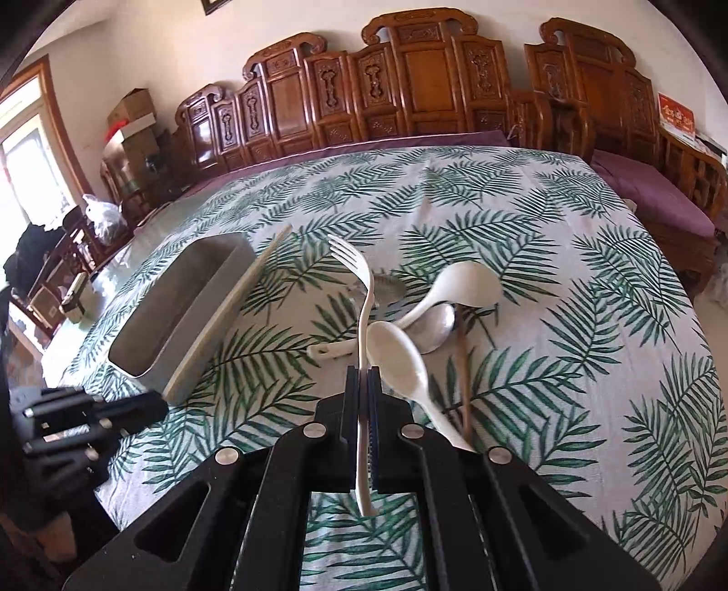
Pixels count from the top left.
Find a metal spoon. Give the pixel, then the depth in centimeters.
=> (437,328), 20.4 cm
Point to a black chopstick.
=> I can't spot any black chopstick.
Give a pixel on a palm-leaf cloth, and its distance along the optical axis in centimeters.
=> (569,318), 18.8 cm
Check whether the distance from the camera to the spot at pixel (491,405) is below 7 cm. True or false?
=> false
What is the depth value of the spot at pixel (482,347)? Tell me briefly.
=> Maybe 19.5 cm.
